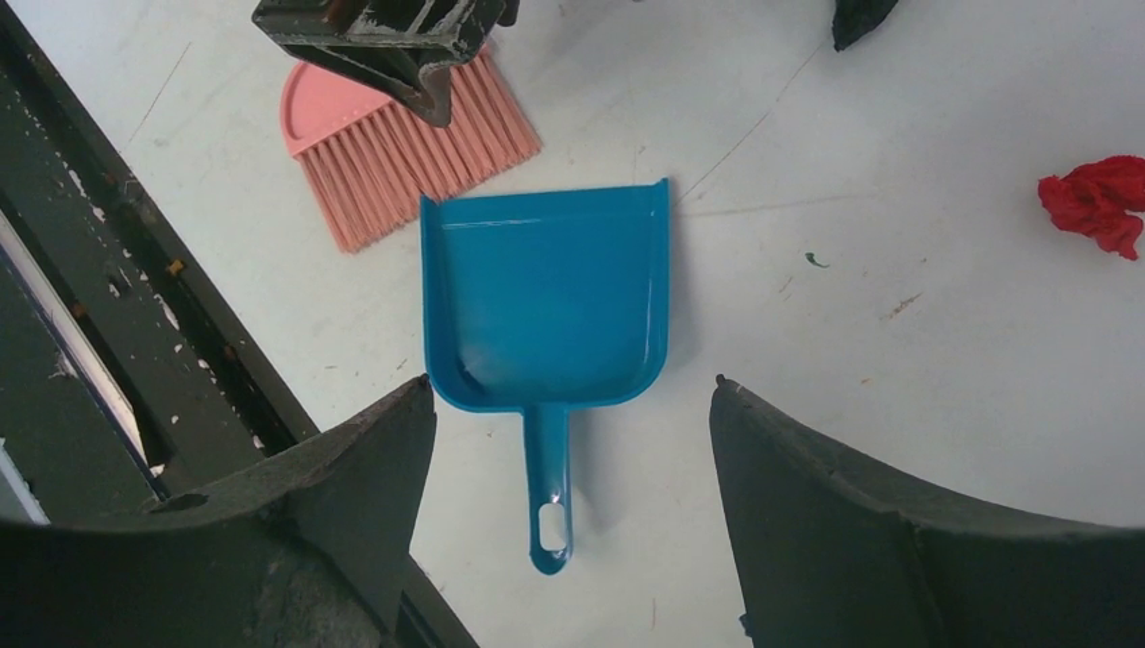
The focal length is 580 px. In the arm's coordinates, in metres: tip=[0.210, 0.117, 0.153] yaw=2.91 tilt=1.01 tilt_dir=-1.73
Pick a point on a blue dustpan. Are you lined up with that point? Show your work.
Blue dustpan: at (542, 262)
Where the gripper would land, going straight down: (604, 390)
Offset right in the picture ≈ -0.032 m
Offset up in the picture ≈ 0.065 m
Picture right, in the arm's axes = (cos(yaw), sin(yaw)) = (cos(2.91), sin(2.91)) = (-0.973, 0.230)
Picture up, in the arm's axes = (-sin(yaw), cos(yaw)) = (-0.230, -0.973)
Move = offset right * picture right + offset up * picture up = -0.032 * (-0.973, 0.230) + 0.065 * (-0.230, -0.973) = (0.016, -0.071) m
New position = tip + move = (0.210, 0.117) + (0.016, -0.071) = (0.226, 0.046) m
Length of the move = sqrt(0.016^2 + (-0.071)^2) = 0.073 m
Lined up (within 0.02 m)? 0.073 >= 0.02, so no
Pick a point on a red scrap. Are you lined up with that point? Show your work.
Red scrap: at (1091, 199)
Where the gripper would land, going straight down: (604, 390)
Offset right in the picture ≈ 0.224 m
Offset up in the picture ≈ 0.088 m
Picture right, in the arm's axes = (cos(yaw), sin(yaw)) = (cos(2.91), sin(2.91)) = (-0.973, 0.230)
Picture up, in the arm's axes = (-sin(yaw), cos(yaw)) = (-0.230, -0.973)
Move = offset right * picture right + offset up * picture up = 0.224 * (-0.973, 0.230) + 0.088 * (-0.230, -0.973) = (-0.238, -0.034) m
New position = tip + move = (0.210, 0.117) + (-0.238, -0.034) = (-0.028, 0.083) m
Length of the move = sqrt((-0.238)^2 + (-0.034)^2) = 0.240 m
Lined up (within 0.02 m)? 0.240 >= 0.02, so no
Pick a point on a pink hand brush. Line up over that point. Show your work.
Pink hand brush: at (380, 158)
Where the gripper would land, going straight down: (604, 390)
Offset right in the picture ≈ -0.120 m
Offset up in the picture ≈ 0.123 m
Picture right, in the arm's axes = (cos(yaw), sin(yaw)) = (cos(2.91), sin(2.91)) = (-0.973, 0.230)
Picture up, in the arm's axes = (-sin(yaw), cos(yaw)) = (-0.230, -0.973)
Move = offset right * picture right + offset up * picture up = -0.120 * (-0.973, 0.230) + 0.123 * (-0.230, -0.973) = (0.088, -0.147) m
New position = tip + move = (0.210, 0.117) + (0.088, -0.147) = (0.298, -0.030) m
Length of the move = sqrt(0.088^2 + (-0.147)^2) = 0.171 m
Lined up before moving (within 0.02 m)? 0.171 >= 0.02, so no
